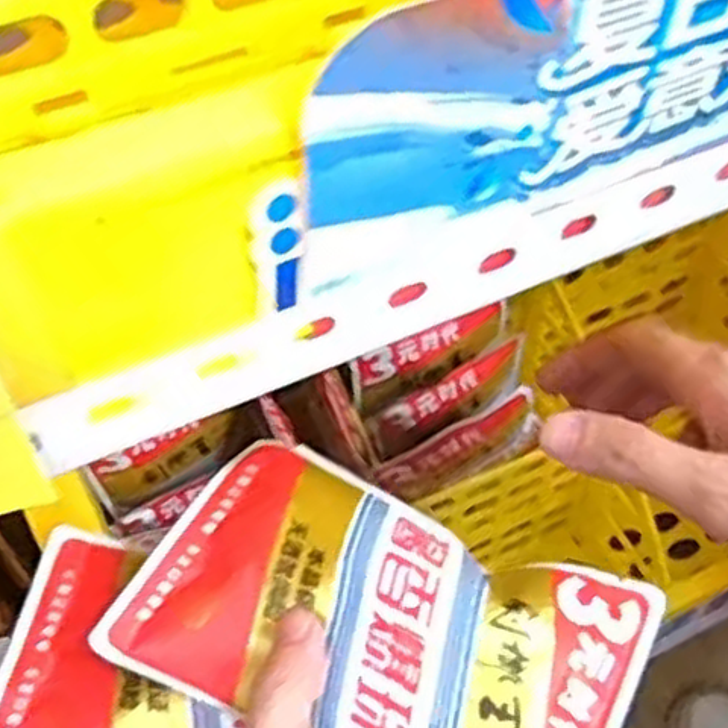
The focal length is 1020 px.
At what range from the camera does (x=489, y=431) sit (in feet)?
1.803

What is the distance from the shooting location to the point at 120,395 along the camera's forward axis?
230 mm

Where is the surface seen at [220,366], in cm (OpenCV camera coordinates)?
(-3.2, 0.1, 23.7)

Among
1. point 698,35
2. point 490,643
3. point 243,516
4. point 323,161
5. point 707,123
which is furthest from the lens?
point 243,516

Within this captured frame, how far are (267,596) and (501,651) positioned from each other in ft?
0.247

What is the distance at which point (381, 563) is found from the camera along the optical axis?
0.315 metres

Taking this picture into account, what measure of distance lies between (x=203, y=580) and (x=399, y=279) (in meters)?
0.130

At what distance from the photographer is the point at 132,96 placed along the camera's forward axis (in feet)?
0.995

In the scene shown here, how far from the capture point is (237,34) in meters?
0.310

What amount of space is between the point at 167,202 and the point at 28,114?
0.118m

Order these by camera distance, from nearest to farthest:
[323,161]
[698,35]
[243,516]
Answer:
[323,161] < [698,35] < [243,516]

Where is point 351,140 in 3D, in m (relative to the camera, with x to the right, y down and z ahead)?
(-0.002, -0.042, 0.207)

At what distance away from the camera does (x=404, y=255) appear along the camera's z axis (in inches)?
9.60

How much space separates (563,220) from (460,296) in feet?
0.106

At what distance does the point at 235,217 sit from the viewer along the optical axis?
0.211 meters

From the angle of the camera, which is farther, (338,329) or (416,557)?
(416,557)

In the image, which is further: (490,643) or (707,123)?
(490,643)

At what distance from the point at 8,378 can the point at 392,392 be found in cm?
40.3

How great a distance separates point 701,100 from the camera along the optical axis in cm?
25.4

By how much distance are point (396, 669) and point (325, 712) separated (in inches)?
0.99

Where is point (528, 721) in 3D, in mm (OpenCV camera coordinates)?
(48, 105, 285)

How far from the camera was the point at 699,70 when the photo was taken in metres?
0.245

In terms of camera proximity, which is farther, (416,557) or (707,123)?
(416,557)
